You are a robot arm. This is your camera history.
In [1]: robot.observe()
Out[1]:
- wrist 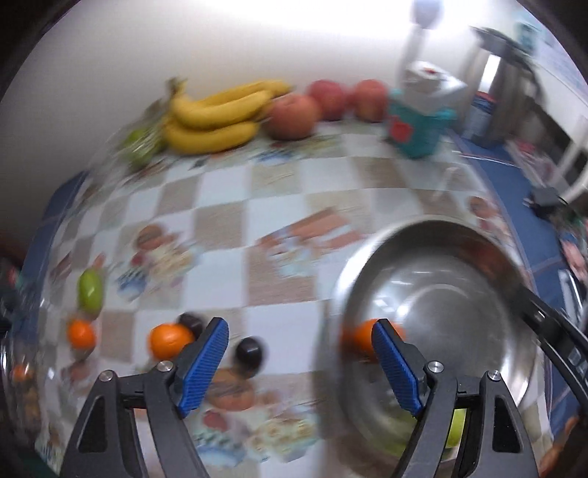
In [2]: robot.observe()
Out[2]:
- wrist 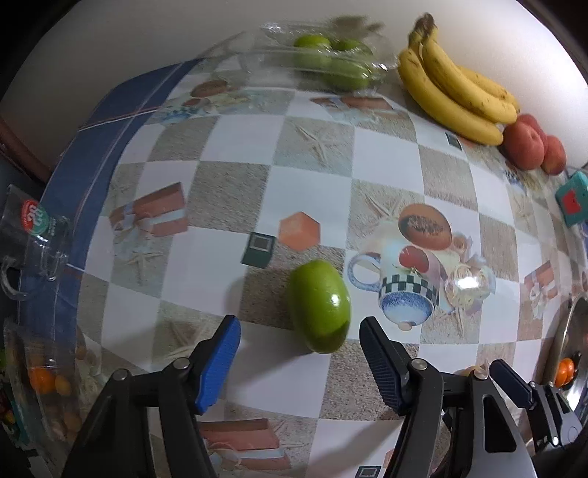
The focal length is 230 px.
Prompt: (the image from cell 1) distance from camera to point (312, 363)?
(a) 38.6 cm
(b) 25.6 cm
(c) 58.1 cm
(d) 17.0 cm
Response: d

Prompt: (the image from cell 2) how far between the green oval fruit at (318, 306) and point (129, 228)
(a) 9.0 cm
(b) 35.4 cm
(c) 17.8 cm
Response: c

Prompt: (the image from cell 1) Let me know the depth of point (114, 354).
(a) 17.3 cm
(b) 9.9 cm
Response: a

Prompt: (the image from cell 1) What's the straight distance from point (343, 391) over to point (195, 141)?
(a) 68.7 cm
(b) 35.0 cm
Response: b

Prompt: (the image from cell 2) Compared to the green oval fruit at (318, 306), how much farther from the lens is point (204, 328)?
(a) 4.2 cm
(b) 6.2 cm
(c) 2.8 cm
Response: c

